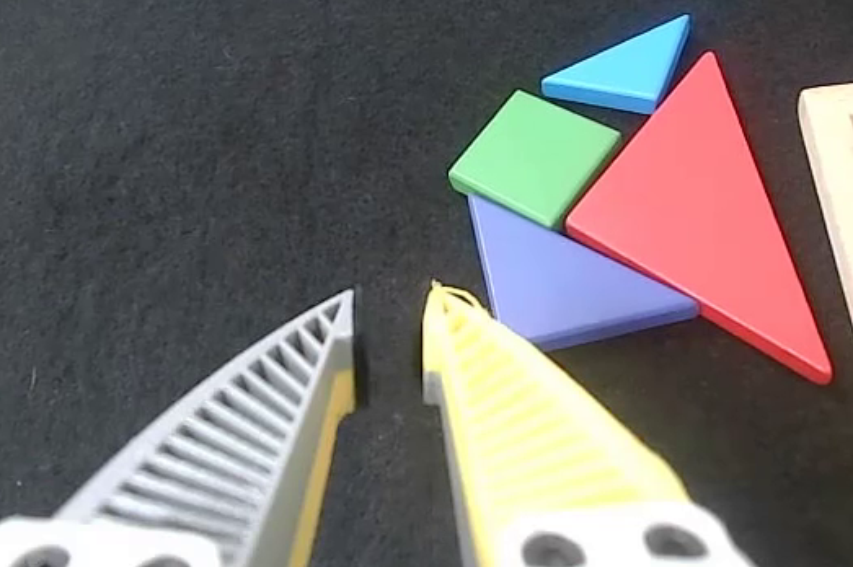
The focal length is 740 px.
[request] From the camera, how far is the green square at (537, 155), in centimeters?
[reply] 20.5 centimeters
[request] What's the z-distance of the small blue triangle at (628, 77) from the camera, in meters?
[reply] 0.215 meters
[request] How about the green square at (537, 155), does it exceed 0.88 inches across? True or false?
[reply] true
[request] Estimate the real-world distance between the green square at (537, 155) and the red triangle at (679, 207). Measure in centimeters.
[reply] 3.9 centimeters
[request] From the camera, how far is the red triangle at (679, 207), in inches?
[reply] 7.4 inches
